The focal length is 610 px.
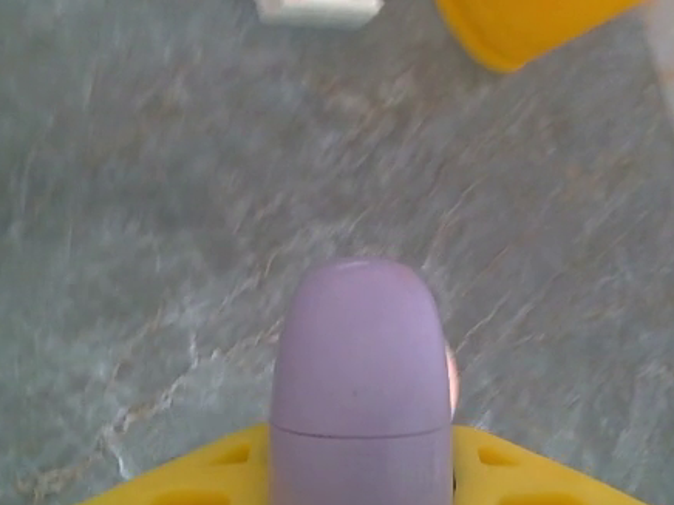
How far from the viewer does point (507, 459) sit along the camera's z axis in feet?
0.253

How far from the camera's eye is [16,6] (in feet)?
0.579

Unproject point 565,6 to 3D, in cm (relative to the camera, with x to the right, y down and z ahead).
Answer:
(11.0, -11.9, 28.5)

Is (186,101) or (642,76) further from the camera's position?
(642,76)

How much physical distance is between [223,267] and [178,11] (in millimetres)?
92

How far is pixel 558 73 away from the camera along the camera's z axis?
0.384m

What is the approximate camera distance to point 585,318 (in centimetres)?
33.8

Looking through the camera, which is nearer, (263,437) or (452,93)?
(263,437)

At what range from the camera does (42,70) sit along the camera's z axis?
6.99 inches

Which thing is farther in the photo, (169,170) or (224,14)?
(224,14)

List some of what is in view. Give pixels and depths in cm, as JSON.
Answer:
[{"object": "lilac case", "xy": [359, 366], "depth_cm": 6.2}]

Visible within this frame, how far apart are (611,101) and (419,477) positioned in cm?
43.2

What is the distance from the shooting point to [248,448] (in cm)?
8.1

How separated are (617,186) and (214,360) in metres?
0.320

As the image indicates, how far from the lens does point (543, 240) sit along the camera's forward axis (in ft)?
1.075

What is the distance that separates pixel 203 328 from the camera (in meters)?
0.192

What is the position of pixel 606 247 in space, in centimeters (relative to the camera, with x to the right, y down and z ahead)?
(16.8, -0.3, 37.3)

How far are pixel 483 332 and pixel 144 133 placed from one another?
0.171 metres
